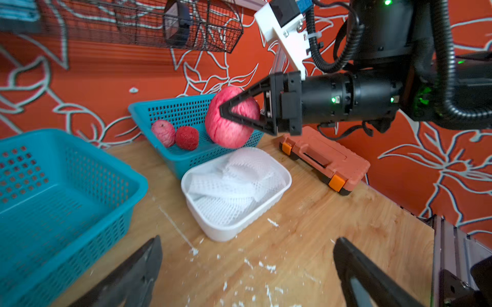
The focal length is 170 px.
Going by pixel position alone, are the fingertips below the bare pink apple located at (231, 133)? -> Yes.
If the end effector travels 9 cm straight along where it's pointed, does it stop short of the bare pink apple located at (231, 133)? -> Yes
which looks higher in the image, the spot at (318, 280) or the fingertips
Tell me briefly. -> The fingertips are higher in the image.
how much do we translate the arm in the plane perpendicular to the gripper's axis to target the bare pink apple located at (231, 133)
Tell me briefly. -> 2.3 cm left and 0.0 cm up should do it.
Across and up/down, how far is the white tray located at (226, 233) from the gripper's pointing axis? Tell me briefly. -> You'd move 4.0 cm left and 17.7 cm down.
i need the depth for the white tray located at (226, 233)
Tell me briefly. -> I'd say 30.7 cm.
